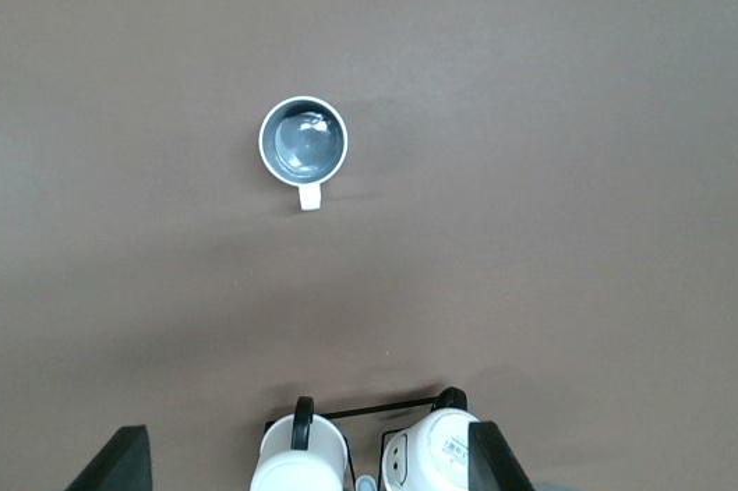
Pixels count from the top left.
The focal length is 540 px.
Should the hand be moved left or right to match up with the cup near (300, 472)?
left
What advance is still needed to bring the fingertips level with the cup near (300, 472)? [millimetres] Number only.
310
